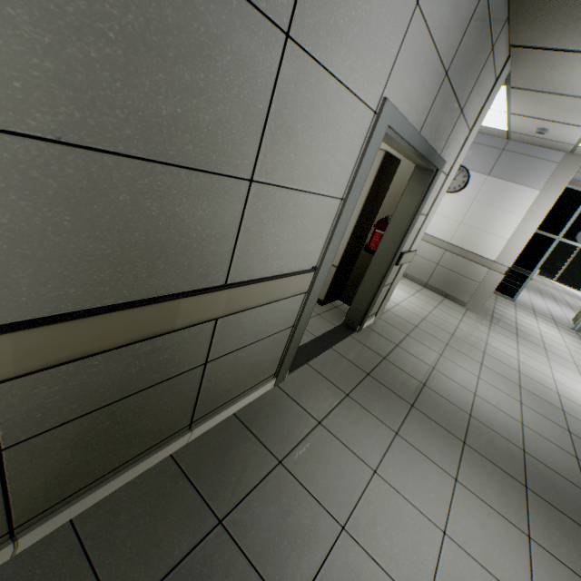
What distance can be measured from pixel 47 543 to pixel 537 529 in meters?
2.99

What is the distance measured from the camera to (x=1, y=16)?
0.53 metres

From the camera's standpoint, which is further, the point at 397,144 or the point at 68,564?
the point at 397,144

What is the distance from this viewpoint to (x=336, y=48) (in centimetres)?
118

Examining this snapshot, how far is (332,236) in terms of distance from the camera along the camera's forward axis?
192cm

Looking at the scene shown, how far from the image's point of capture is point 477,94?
9.31ft

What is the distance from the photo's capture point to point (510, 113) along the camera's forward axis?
4.36 m

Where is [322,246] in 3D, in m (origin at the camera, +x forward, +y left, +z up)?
(1.94, -0.22, 0.29)

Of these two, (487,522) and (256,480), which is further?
(487,522)

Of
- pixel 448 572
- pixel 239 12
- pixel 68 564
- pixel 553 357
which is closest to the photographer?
pixel 239 12

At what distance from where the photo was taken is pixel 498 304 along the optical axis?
780cm

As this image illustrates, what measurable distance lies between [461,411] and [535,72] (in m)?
3.64

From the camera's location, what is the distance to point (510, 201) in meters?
5.74

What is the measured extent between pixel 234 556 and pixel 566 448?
11.7 ft

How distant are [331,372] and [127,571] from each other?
2.04m

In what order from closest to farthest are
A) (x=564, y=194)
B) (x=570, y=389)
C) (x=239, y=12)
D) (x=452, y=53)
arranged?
1. (x=239, y=12)
2. (x=452, y=53)
3. (x=570, y=389)
4. (x=564, y=194)

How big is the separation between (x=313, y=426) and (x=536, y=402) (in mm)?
3304

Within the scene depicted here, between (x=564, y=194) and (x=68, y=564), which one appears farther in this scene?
(x=564, y=194)

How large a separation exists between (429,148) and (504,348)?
423 centimetres

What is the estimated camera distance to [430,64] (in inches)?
72.3

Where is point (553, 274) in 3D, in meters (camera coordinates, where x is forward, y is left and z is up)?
(17.95, -16.24, 0.98)

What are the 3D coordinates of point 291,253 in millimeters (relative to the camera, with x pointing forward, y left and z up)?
(1695, -8, 215)

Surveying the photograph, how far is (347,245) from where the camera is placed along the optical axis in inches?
148
